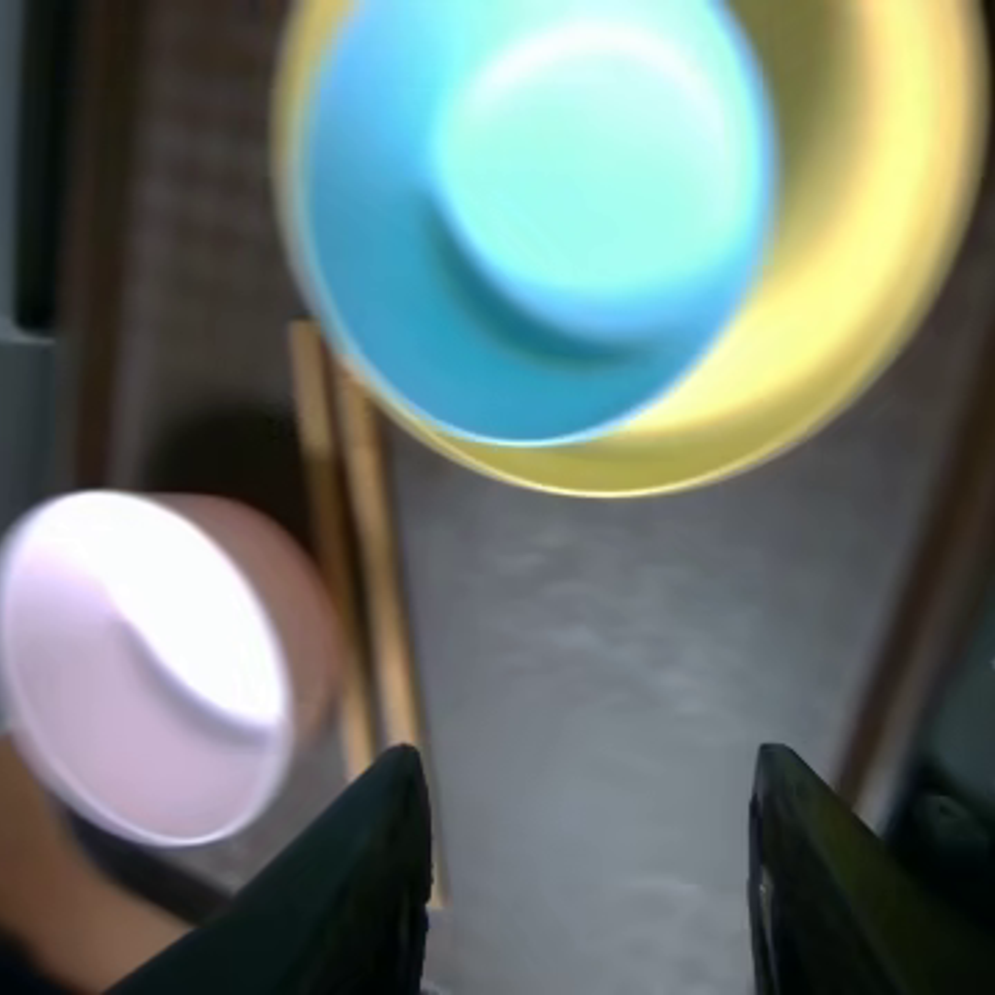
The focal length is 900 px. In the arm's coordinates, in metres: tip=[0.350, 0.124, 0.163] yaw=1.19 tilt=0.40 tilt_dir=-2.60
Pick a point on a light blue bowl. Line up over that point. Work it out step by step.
Light blue bowl: at (534, 175)
Going straight down, the gripper lands at: (775, 508)
Error right in the image ≈ -0.070 m
Error up in the image ≈ 0.092 m
Image right, in the arm's axes = (cos(yaw), sin(yaw)) = (cos(1.19), sin(1.19)) = (0.372, 0.928)
Image up, in the arm's axes = (-sin(yaw), cos(yaw)) = (-0.928, 0.372)
Move = error right * image right + error up * image up = -0.070 * (0.372, 0.928) + 0.092 * (-0.928, 0.372) = (-0.111, -0.031) m
Target = tip + move = (0.350, 0.124) + (-0.111, -0.031) = (0.239, 0.093) m
Length of the move = sqrt((-0.111)^2 + (-0.031)^2) = 0.115 m
Lined up before the move (within 0.02 m)? 0.115 >= 0.02, so no
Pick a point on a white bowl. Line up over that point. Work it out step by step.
White bowl: at (158, 612)
Going straight down, the gripper lands at: (775, 508)
Error right in the image ≈ -0.224 m
Error up in the image ≈ -0.055 m
Image right, in the arm's axes = (cos(yaw), sin(yaw)) = (cos(1.19), sin(1.19)) = (0.372, 0.928)
Image up, in the arm's axes = (-sin(yaw), cos(yaw)) = (-0.928, 0.372)
Move = error right * image right + error up * image up = -0.224 * (0.372, 0.928) + (-0.055) * (-0.928, 0.372) = (-0.032, -0.228) m
Target = tip + move = (0.350, 0.124) + (-0.032, -0.228) = (0.318, -0.104) m
Length of the move = sqrt((-0.032)^2 + (-0.228)^2) = 0.230 m
Lined up before the move (within 0.02 m)? 0.230 >= 0.02, so no
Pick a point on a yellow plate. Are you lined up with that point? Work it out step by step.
Yellow plate: at (872, 59)
Going straight down, the gripper lands at: (775, 508)
Error right in the image ≈ 0.020 m
Error up in the image ≈ 0.115 m
Image right, in the arm's axes = (cos(yaw), sin(yaw)) = (cos(1.19), sin(1.19)) = (0.372, 0.928)
Image up, in the arm's axes = (-sin(yaw), cos(yaw)) = (-0.928, 0.372)
Move = error right * image right + error up * image up = 0.020 * (0.372, 0.928) + 0.115 * (-0.928, 0.372) = (-0.099, 0.061) m
Target = tip + move = (0.350, 0.124) + (-0.099, 0.061) = (0.251, 0.185) m
Length of the move = sqrt((-0.099)^2 + 0.061^2) = 0.116 m
Lined up (within 0.02 m)? 0.116 >= 0.02, so no
